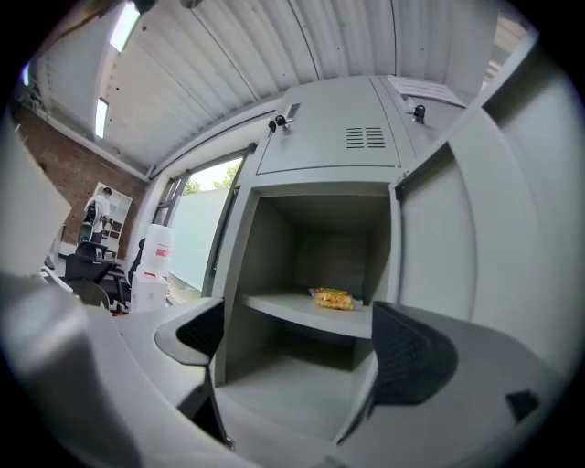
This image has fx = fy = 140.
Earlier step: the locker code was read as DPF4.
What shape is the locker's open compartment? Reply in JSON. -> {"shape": "rectangular"}
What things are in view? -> Locker, yellow packet, gripper fingers, window, keys, ceiling lights, chair
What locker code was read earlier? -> The locker code read earlier was DPF4.
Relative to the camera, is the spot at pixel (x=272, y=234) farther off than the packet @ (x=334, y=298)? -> yes
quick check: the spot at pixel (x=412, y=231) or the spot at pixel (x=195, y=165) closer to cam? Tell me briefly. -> The spot at pixel (x=412, y=231) is the nearer one.
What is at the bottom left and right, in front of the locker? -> Those are the two gripper fingers with black pads.
